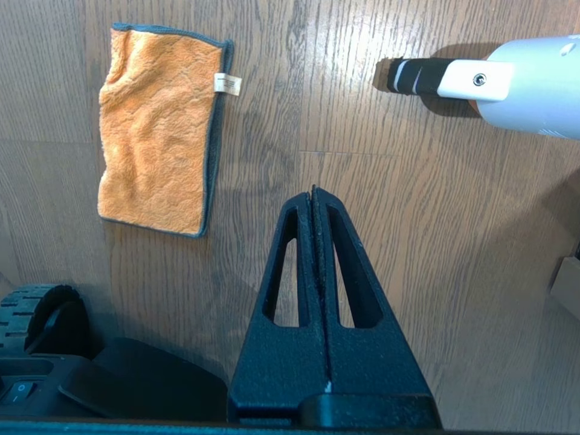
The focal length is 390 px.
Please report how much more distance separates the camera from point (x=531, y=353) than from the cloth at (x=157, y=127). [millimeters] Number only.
146
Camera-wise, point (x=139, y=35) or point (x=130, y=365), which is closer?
point (x=139, y=35)
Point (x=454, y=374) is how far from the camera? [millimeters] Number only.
603
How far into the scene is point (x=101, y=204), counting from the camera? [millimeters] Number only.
481
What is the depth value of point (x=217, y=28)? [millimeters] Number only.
422
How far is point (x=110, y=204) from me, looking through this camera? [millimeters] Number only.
481
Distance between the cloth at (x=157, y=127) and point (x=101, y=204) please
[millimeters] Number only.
124
